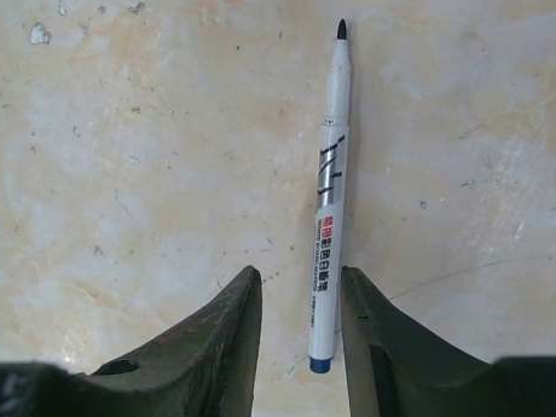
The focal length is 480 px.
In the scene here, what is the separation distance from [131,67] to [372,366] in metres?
0.15

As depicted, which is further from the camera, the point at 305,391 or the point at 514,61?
the point at 305,391

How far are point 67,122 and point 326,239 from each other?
11.7cm

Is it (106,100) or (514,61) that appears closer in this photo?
(514,61)

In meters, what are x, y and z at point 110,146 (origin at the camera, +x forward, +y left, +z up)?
(0.198, 0.068, 0.025)

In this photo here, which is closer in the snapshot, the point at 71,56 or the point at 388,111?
the point at 388,111

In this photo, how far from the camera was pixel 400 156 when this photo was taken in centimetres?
17.2

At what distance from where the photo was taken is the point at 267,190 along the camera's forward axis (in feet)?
0.61

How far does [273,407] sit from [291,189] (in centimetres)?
10.0

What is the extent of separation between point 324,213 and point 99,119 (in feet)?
0.32

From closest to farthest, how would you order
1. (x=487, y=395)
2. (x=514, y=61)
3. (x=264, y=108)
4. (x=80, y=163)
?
(x=487, y=395) < (x=514, y=61) < (x=264, y=108) < (x=80, y=163)

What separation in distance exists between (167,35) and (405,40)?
8.8 cm

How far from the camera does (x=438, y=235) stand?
0.576 feet

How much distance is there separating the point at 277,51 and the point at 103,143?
3.19 inches

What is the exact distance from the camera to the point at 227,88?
0.18 m

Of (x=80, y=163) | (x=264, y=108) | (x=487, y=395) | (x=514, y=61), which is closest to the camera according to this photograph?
(x=487, y=395)

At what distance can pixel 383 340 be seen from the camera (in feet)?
0.28

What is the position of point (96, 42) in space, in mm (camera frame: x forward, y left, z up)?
(189, 70, 64)

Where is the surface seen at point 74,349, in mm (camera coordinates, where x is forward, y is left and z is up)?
(227, 95, -66)

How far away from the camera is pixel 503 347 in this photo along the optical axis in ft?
0.59

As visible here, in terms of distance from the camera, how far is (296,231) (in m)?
0.19

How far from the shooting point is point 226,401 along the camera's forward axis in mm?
86

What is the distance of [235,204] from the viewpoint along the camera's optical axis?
0.19 m
